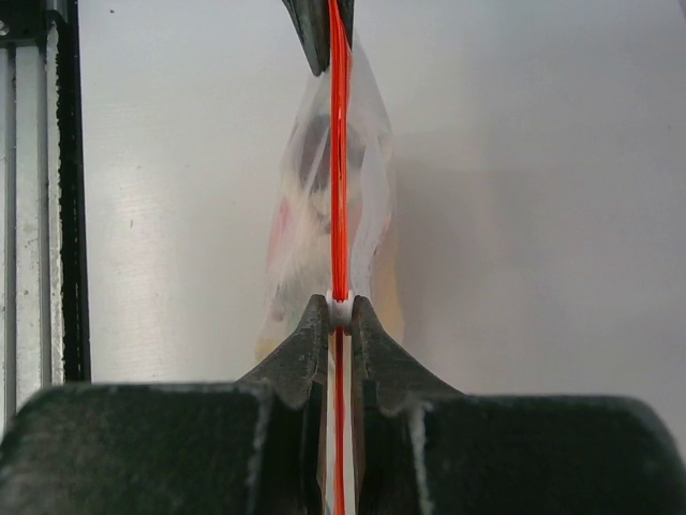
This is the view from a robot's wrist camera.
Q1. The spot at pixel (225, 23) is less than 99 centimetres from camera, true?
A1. yes

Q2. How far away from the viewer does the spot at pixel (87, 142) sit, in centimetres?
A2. The camera is 41.5 centimetres from the spot at pixel (87, 142).

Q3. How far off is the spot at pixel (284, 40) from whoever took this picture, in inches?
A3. Around 17.9 inches.

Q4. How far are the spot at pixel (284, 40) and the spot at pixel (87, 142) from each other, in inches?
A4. I'd say 9.1 inches.

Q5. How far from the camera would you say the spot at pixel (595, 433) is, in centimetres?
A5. Depth: 3.2 centimetres.

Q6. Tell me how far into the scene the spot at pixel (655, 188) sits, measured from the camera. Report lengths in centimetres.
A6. The spot at pixel (655, 188) sits about 45.2 centimetres away.

